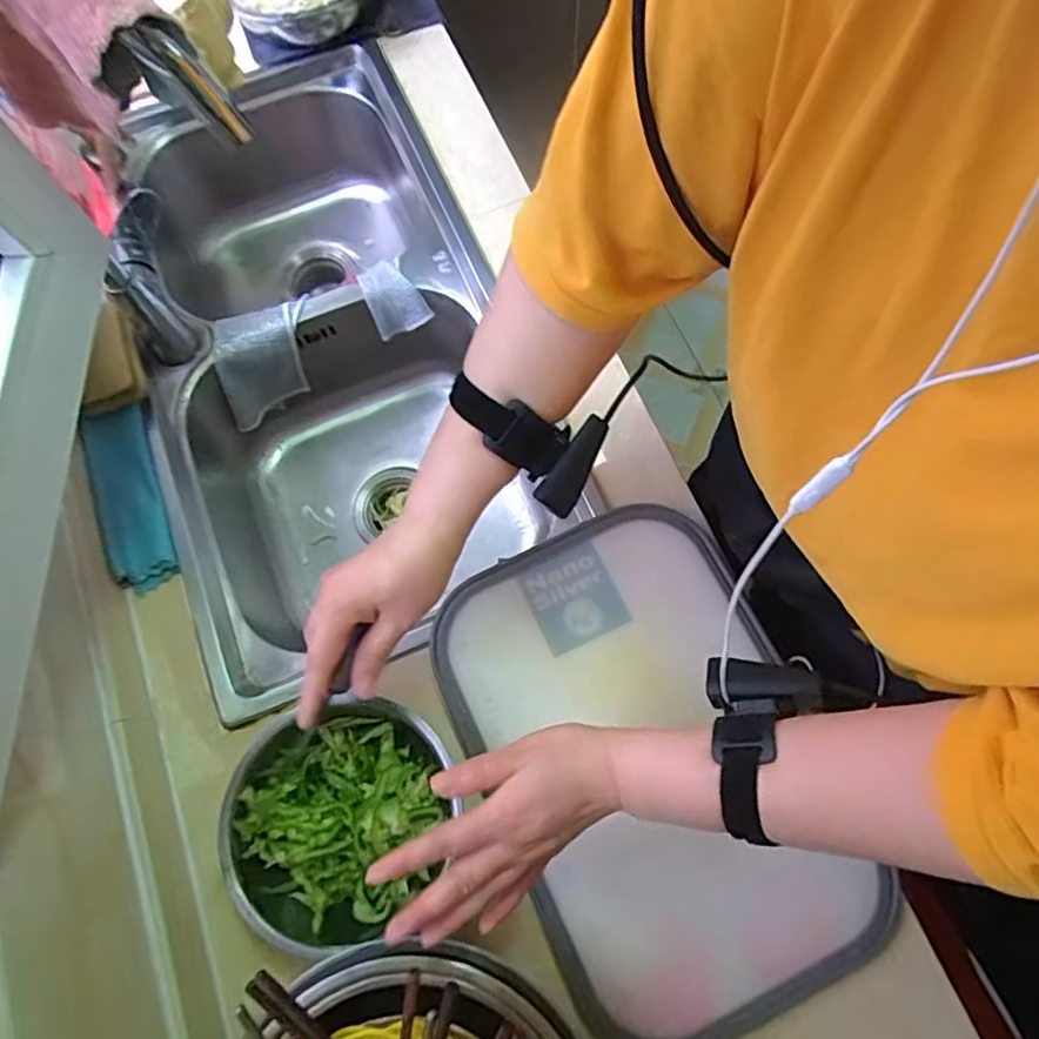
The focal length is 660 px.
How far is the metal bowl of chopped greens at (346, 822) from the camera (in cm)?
52.4
